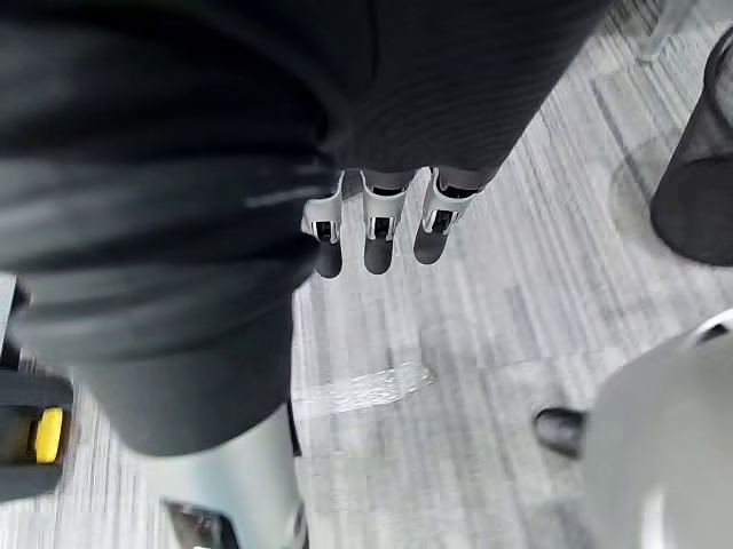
From this vantage point, how far off is pixel x=454, y=451? Measure in cm.

~54.8 centimetres

How long would a straight line from pixel x=454, y=451 to pixel x=660, y=337 be? Measure in cm.

~34.1 centimetres

Next: pixel x=623, y=23 or pixel x=632, y=307, which is closer to the camera?

Pixel x=632, y=307

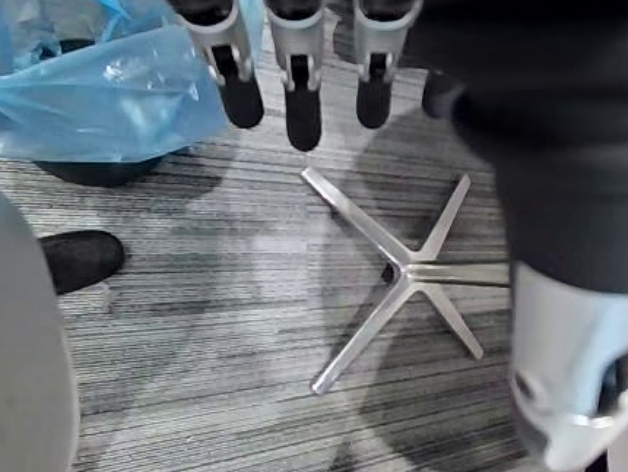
From this vantage point, how far off is pixel x=284, y=452? Measure in cm.

~63.3 centimetres

How long would a straight line from pixel x=520, y=195 to pixel x=202, y=219 be? Measure in cm.

~57.2 centimetres

Next: pixel x=520, y=195 or pixel x=121, y=240, which is closer to the camera?

Pixel x=520, y=195

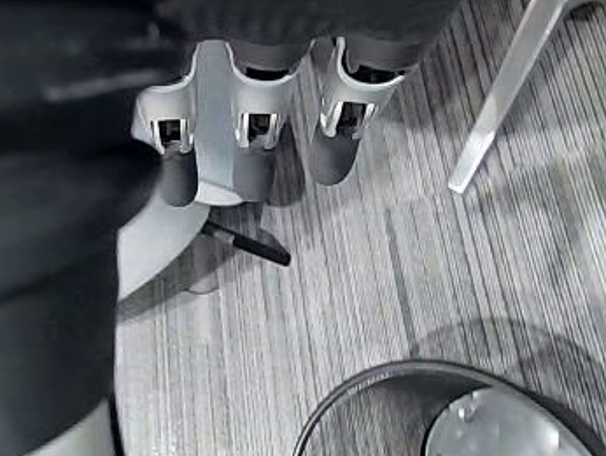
From this vantage point, how far off is pixel x=126, y=390? Measure in cm.

~86.1 centimetres

How long would a straight line from pixel x=556, y=174 to pixel x=529, y=97 be? Measure in cm.

~8.9 centimetres

Next: pixel x=188, y=32 or pixel x=181, y=283, which is closer to the camera?

Pixel x=188, y=32

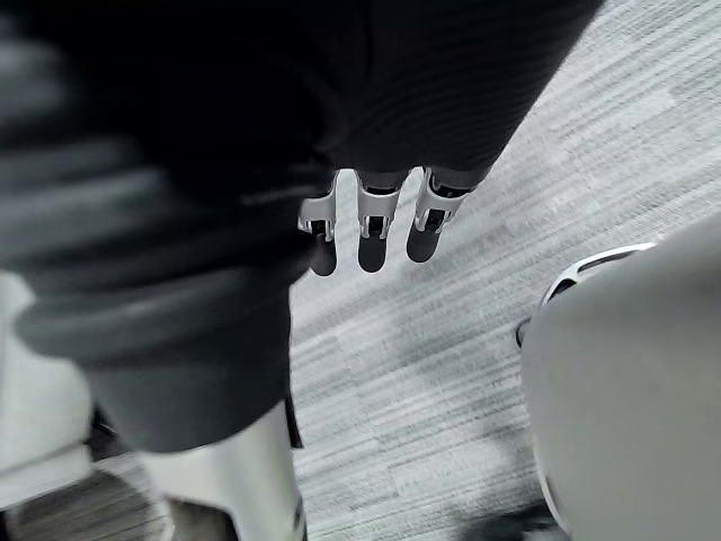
From this vantage point, how far off is pixel x=674, y=118? Measure in cm.

~43.9 centimetres

How long would a straight line from pixel x=352, y=413 to pixel x=674, y=118 be? Measure in cm.

~63.5 centimetres

Next: pixel x=491, y=120 or pixel x=81, y=102, which is closer to the camera?

Pixel x=81, y=102

